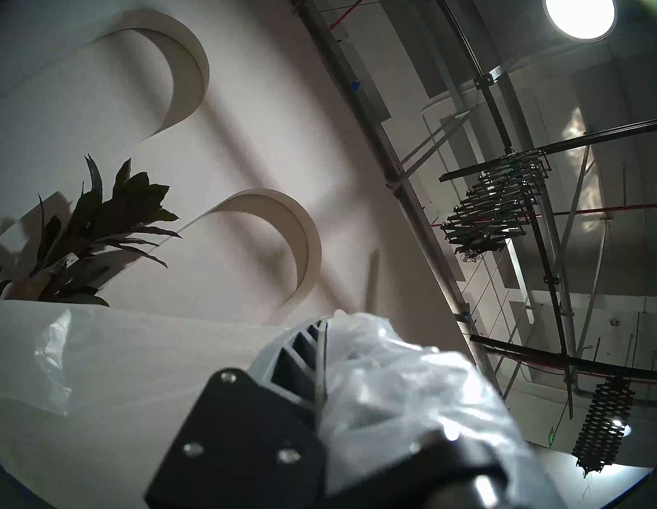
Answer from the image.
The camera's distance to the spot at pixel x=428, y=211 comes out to 450 centimeters.
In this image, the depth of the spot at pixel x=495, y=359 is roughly 421 centimeters.
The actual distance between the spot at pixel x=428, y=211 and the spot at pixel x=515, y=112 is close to 206 centimeters.
